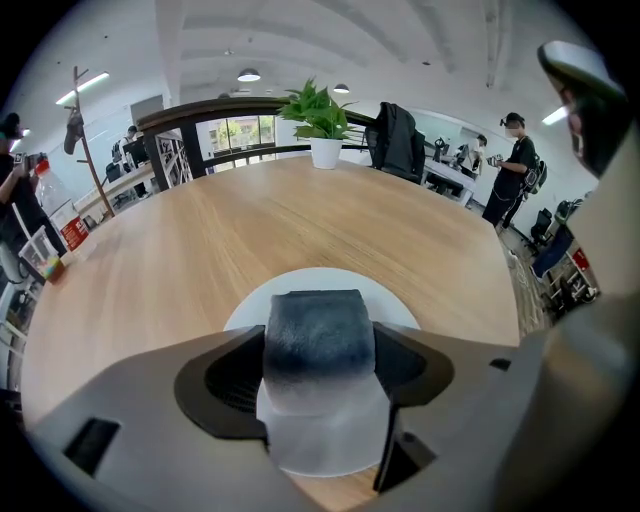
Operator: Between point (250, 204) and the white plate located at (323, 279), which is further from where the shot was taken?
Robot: I think point (250, 204).
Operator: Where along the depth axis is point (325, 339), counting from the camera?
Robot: It's roughly 76 millimetres from the lens.
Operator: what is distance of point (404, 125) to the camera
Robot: Close to 829 millimetres.
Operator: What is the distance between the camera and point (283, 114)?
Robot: Point (283, 114) sits about 347 millimetres away.
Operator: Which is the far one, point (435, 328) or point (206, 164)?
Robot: Point (206, 164), by depth.
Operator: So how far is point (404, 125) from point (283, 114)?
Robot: My estimate is 1035 millimetres.
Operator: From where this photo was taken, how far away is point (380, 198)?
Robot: Its depth is about 312 millimetres.
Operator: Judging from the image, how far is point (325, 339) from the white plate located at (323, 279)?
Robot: Roughly 65 millimetres in a straight line.
